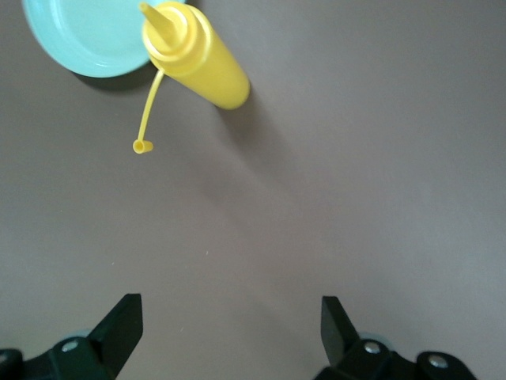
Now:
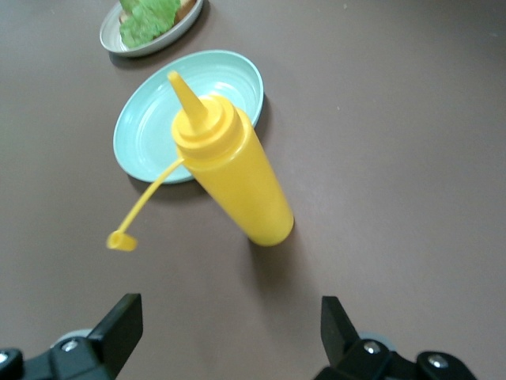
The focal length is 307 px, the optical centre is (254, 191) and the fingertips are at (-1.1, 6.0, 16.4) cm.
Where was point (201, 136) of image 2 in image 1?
[176, 49]
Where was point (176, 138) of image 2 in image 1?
[154, 53]
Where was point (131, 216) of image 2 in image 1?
[143, 127]
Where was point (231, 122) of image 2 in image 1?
[196, 29]
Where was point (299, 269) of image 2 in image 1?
[263, 120]
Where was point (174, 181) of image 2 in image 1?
[128, 71]
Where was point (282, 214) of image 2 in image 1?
[242, 82]
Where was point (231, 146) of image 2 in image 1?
[201, 49]
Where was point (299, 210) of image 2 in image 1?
[250, 71]
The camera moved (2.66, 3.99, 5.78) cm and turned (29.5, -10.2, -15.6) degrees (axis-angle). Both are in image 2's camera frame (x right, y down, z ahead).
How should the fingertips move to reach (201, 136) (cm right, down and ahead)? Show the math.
Match in image 1: (176, 49)
Lens distortion: small
Corrected for the turn = (176, 49) rotated by (-29.5, 10.2, 15.6) degrees = (253, 209)
Parallax in y = 209 − 136 = 73 px
Pixels from centre = 209 − 191 = 18 px
Depth = (focal length × move down − pixels from centre × move ahead) / parallax = (307 × 3.99 − 18 × 5.78) / 73 = (1224.93 − 104.04) / 73 = 1120.89 / 73 = 15.4 cm
Right of the camera = (x − centre x) × depth / focal length = (201 − 254) × 15.4 / 307 = -2.7 cm
Down from the camera = (y − centre y) × depth / focal length = (136 − 191) × 15.4 / 307 = -2.8 cm
Offset = (right, down, depth) − fingertips = (-2.7, -2.8, 15.4) − (-1.1, 6.0, 16.4) = (-1.6, -8.8, -1.0) cm
If I closed now, would that point be between the fingertips? no
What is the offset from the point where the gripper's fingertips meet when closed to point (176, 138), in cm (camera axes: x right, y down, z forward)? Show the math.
Match in image 1: (154, 53)
Lens distortion: small
Corrected for the turn = (154, 53) rotated by (-29.5, 10.2, 15.6) degrees = (234, 208)
Parallax in y = 208 − 138 = 70 px
Pixels from centre = 208 − 191 = 17 px
Depth = (focal length × move down − pixels from centre × move ahead) / parallax = (307 × 3.99 − 17 × 5.78) / 70 = (1224.93 − 98.26) / 70 = 1126.67 / 70 = 16.1 cm
Right of the camera = (x − centre x) × depth / focal length = (176 − 254) × 16.1 / 307 = -4.1 cm
Down from the camera = (y − centre y) × depth / focal length = (138 − 191) × 16.1 / 307 = -2.8 cm
Offset = (right, down, depth) − fingertips = (-4.1, -2.8, 16.1) − (-1.1, 6.0, 16.4) = (-3.0, -8.8, -0.3) cm
If I closed now, would that point be between the fingertips? no
